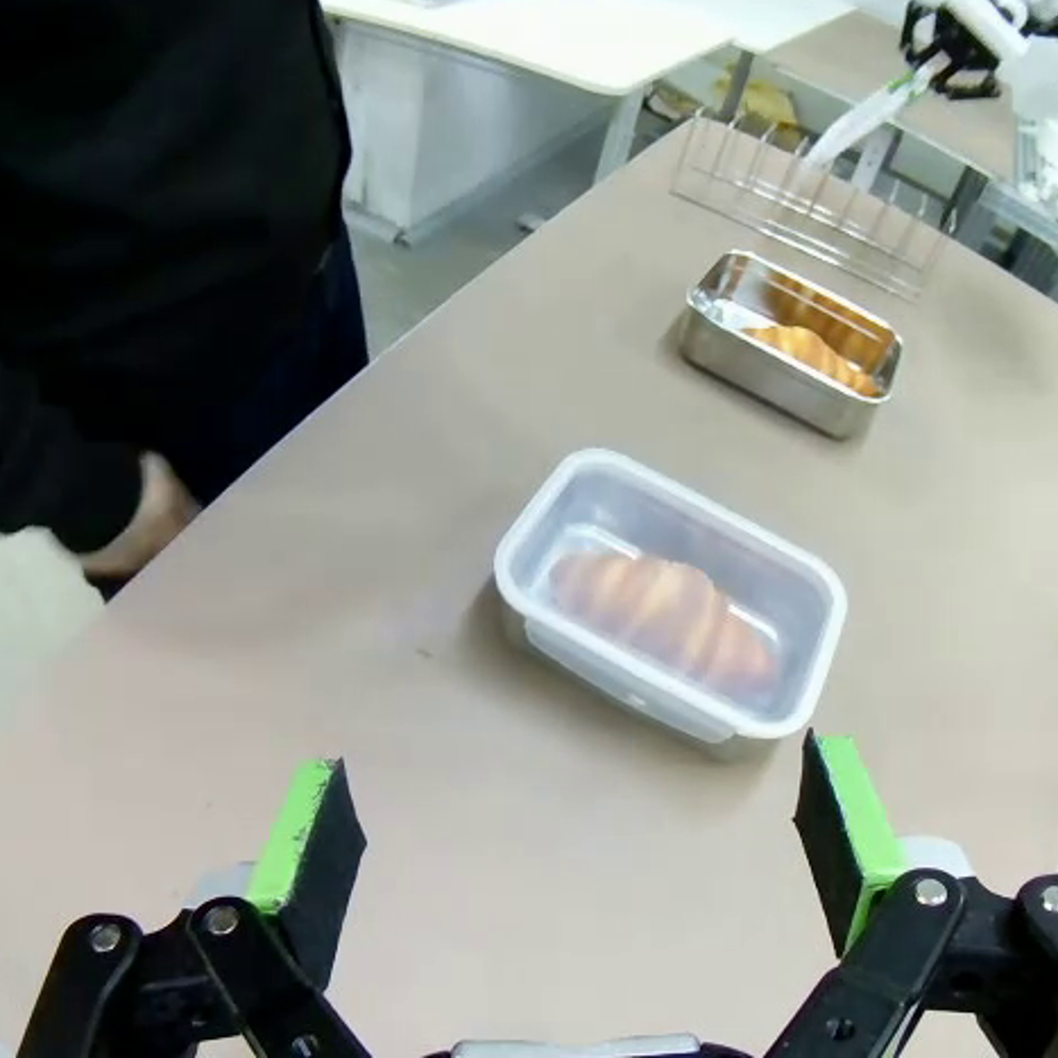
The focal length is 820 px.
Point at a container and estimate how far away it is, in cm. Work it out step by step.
Pixel: (601, 504)
Edge pixels: (515, 522), (820, 685)
Span in the image = sqrt((820 - 515)**2 + (685 - 522)**2) = 346 px
Real span ~ 19.2 cm
Depth = focal length * real span / span in the image = 820 * 19.2 / 346 = 45.5 cm
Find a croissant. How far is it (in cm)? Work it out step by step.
Pixel: (653, 603)
Edge pixels: (567, 558), (772, 664)
Span in the image = sqrt((772 - 567)**2 + (664 - 558)**2) = 231 px
Real span ~ 13.8 cm
Depth = focal length * real span / span in the image = 820 * 13.8 / 231 = 49.0 cm
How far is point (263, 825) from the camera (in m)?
0.38
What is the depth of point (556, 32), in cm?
116.0
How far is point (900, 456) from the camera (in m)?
0.66
